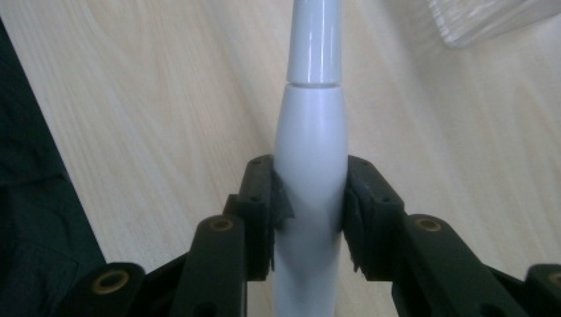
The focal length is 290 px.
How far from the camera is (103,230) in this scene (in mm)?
159

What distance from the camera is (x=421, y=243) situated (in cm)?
6.2

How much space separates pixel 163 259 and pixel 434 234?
0.144 metres

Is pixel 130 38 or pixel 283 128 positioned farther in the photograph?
pixel 130 38

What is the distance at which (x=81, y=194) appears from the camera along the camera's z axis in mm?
158

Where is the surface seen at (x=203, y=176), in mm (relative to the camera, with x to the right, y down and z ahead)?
(-42, 10, 158)

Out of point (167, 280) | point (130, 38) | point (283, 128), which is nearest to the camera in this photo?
point (167, 280)

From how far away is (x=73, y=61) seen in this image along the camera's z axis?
15.5 cm

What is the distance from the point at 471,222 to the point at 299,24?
0.491 feet

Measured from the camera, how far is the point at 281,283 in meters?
0.098

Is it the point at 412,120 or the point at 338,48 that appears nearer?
the point at 338,48

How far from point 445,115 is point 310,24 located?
0.381 ft

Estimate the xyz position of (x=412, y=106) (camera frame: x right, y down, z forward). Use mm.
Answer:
(72, -28, 157)

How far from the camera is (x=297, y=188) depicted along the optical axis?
0.279 feet

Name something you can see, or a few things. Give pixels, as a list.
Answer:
- clear box [494, 20]

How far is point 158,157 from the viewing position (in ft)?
0.517

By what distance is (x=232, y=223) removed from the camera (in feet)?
0.225

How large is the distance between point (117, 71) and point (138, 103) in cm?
2.1
